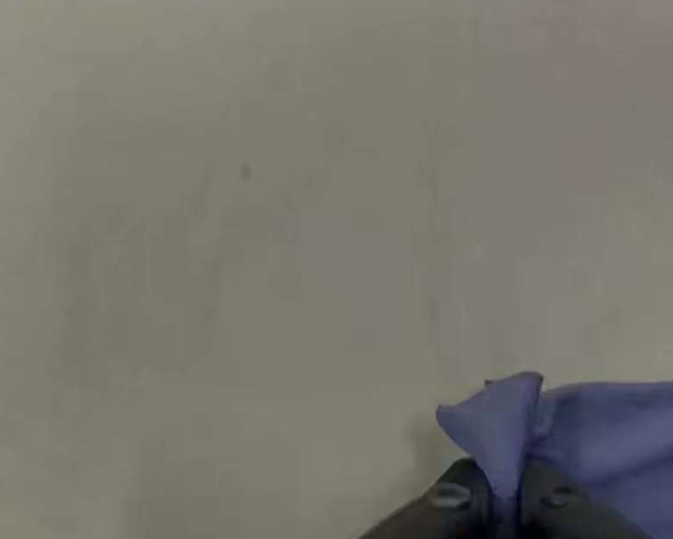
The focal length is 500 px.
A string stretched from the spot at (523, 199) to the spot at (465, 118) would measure 4.5 centimeters.
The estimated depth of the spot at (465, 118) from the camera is 17.7 centimeters.
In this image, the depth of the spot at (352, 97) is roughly 19.9 centimeters.
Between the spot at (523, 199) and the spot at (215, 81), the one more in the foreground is the spot at (523, 199).
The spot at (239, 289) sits 16.5 centimeters from the camera.
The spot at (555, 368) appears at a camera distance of 12.0 centimeters.
